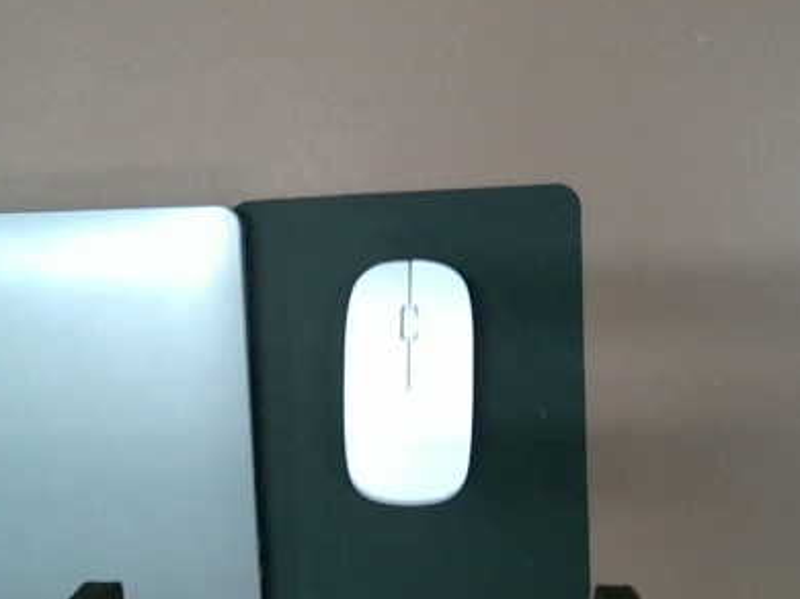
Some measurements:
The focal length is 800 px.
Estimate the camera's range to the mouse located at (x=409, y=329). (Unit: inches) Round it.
14
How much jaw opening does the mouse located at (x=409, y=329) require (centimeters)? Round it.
6
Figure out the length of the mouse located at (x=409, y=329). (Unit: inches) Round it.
5
